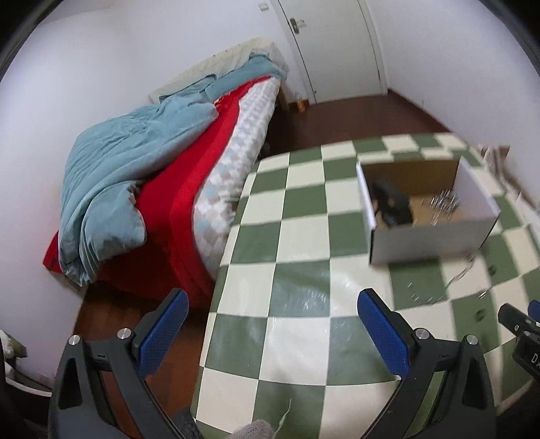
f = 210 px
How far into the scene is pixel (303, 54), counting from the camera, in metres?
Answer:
1.528m
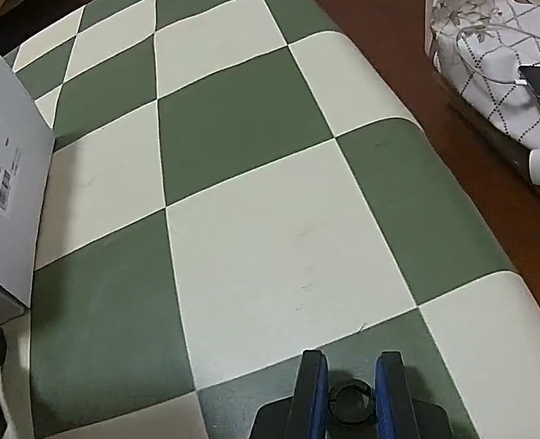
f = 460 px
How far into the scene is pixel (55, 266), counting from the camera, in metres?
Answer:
0.194m
